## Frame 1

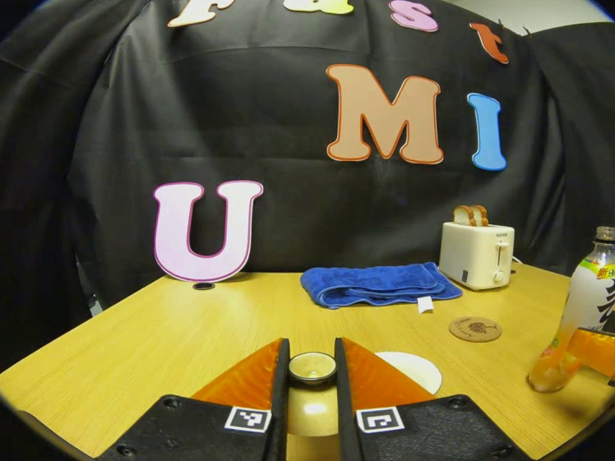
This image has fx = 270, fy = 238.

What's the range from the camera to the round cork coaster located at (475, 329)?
31.9 cm.
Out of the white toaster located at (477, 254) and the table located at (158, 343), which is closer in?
The table.
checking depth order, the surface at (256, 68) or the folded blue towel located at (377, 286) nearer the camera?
The folded blue towel located at (377, 286).
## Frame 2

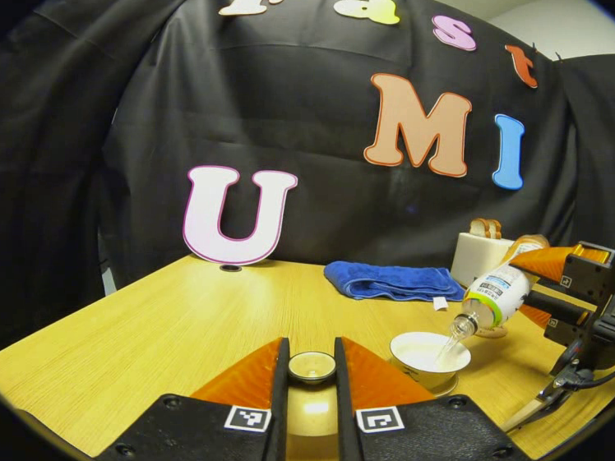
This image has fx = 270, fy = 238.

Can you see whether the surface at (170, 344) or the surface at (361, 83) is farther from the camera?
The surface at (361, 83).
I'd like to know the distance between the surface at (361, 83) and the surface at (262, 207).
50.4 cm.
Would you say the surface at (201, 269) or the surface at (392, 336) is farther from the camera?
The surface at (201, 269).
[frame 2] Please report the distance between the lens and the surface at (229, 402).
7.9 cm.
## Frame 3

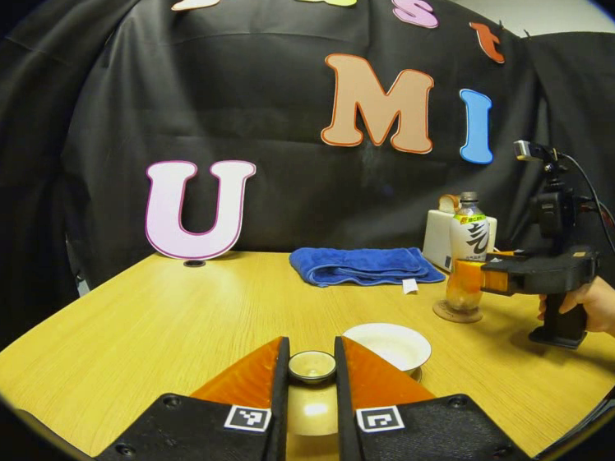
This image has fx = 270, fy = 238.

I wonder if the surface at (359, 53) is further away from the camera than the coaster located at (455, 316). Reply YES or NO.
YES.
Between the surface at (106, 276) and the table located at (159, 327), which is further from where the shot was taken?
The surface at (106, 276).
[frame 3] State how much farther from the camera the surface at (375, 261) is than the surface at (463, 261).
26.5 cm.
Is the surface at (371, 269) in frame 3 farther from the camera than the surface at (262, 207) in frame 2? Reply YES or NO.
NO.
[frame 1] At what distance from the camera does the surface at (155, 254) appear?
59.6 cm.
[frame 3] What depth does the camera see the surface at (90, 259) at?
60.6 cm.
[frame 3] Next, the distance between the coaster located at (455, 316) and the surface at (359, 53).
80.2 cm.
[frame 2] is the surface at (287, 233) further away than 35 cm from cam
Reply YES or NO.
YES.
